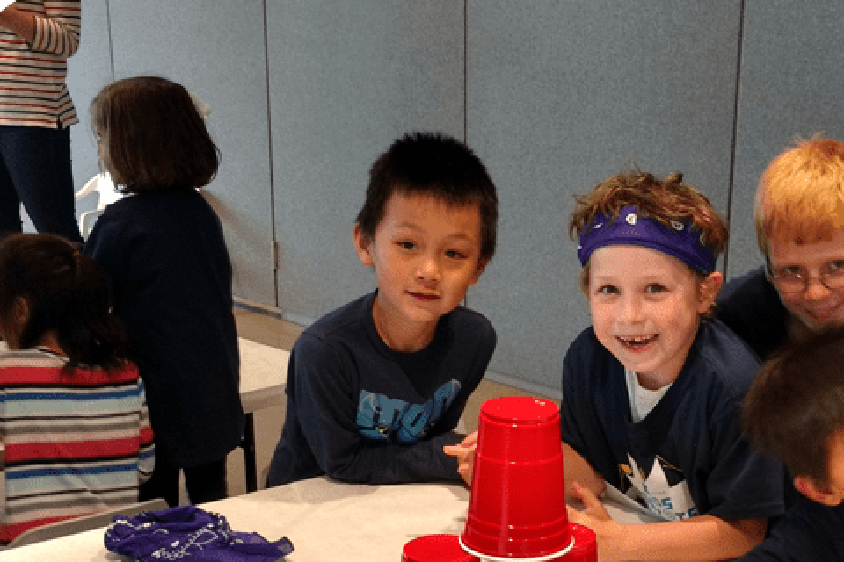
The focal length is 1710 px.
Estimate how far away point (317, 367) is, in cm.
169.9
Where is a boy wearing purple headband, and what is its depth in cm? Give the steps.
Location: (660, 381)
Opposite edges: (632, 174), (684, 561)
Span in the image = sqrt((684 - 632)**2 + (561 - 174)**2) = 390 px
True span ~ 38.4 cm
Distance = focal length * true span / span in the image = 1710 * 38.4 / 390 = 168.4 cm
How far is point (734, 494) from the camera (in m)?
1.735
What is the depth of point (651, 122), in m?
1.562
